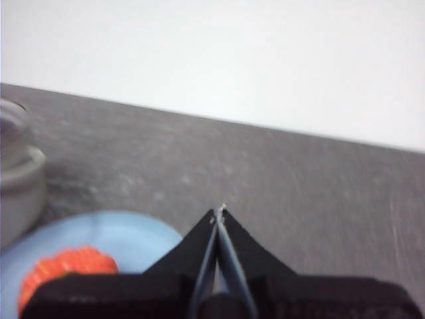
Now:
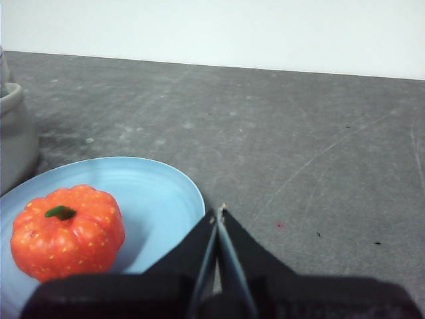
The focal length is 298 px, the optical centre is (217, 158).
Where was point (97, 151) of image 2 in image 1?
[100, 202]
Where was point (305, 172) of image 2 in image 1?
[291, 238]
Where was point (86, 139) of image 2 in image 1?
[90, 189]
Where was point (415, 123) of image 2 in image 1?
[395, 194]
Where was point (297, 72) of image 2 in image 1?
[291, 131]
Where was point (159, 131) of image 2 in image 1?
[158, 185]
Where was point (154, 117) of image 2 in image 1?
[155, 169]
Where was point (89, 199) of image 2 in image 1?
[92, 262]
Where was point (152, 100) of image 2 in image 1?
[154, 150]
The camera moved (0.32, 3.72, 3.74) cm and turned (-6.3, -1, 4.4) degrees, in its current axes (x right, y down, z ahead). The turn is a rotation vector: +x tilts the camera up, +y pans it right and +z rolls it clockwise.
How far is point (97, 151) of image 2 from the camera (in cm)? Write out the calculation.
Match in image 1: (100, 202)
Lens distortion: small
Corrected for the turn = (100, 202) rotated by (6.3, 1, -4.4) degrees = (110, 177)
Shift in y = 177 − 151 = 26 px
Pixels from centre = 177 − 158 = 19 px
Depth = (focal length × move down − pixels from centre × move ahead) / shift = (298 × 3.72 − 19 × 3.74) / 26 = (1108.56 − 71.06) / 26 = 1037.5 / 26 = 39.9 cm
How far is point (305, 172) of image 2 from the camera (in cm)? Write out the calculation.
Match in image 1: (291, 238)
Lens distortion: small
Corrected for the turn = (291, 238) rotated by (6.3, 1, -4.4) degrees = (299, 198)
Shift in y = 198 − 172 = 26 px
Pixels from centre = 198 − 158 = 40 px
Depth = (focal length × move down − pixels from centre × move ahead) / shift = (298 × 3.72 − 40 × 3.74) / 26 = (1108.56 − 149.6) / 26 = 958.96 / 26 = 36.9 cm
